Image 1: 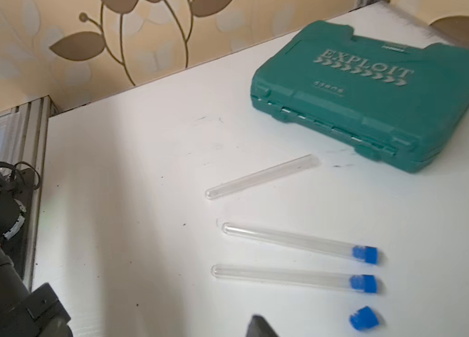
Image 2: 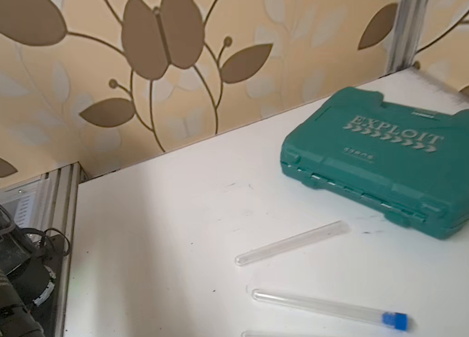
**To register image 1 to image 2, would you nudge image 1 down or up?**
Down.

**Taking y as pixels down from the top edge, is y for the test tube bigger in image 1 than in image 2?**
No.

